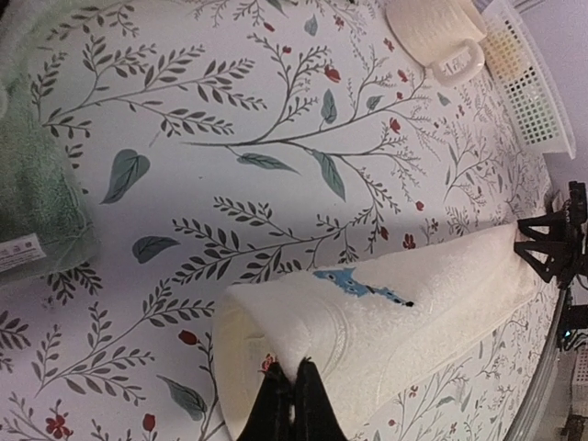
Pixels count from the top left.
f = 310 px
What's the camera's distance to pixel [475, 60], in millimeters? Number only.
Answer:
260
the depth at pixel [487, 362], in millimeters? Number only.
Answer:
293
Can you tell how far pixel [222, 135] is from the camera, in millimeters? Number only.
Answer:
172
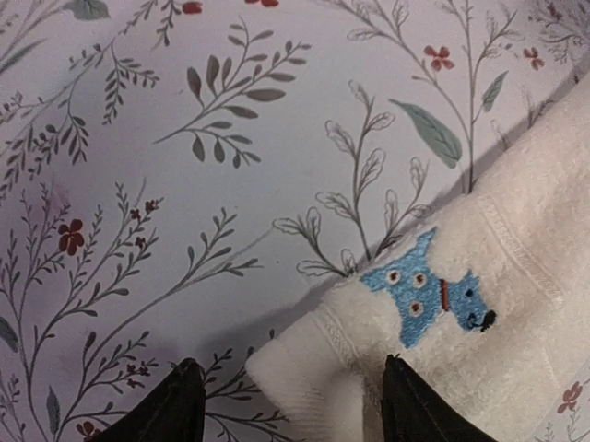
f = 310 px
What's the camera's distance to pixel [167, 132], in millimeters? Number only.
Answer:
106
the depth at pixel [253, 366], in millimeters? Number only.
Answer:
99
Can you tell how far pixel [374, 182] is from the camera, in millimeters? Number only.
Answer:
106
